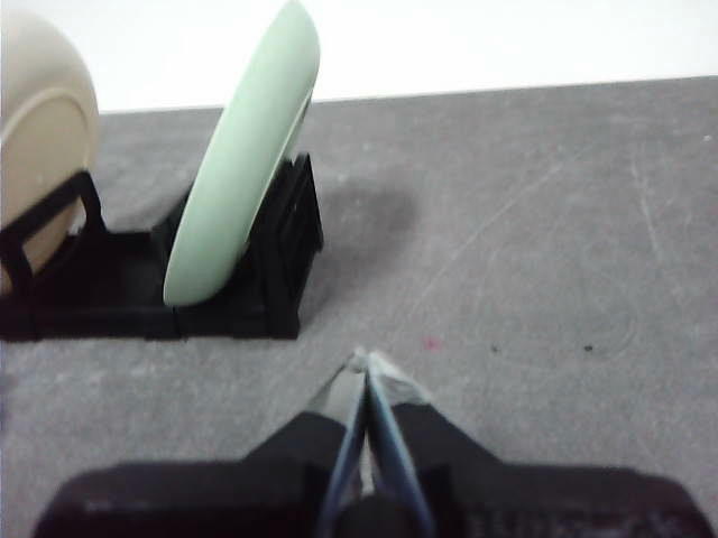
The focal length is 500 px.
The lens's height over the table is 214 mm.
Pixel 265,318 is 15 mm above the table.
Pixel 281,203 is 81 mm above the table.
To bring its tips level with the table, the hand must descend 117 mm.
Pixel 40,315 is 20 mm above the table.
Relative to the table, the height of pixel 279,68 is 160 mm.
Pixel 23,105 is 145 mm above the table.
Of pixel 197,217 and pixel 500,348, pixel 500,348 is lower.
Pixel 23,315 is 22 mm above the table.
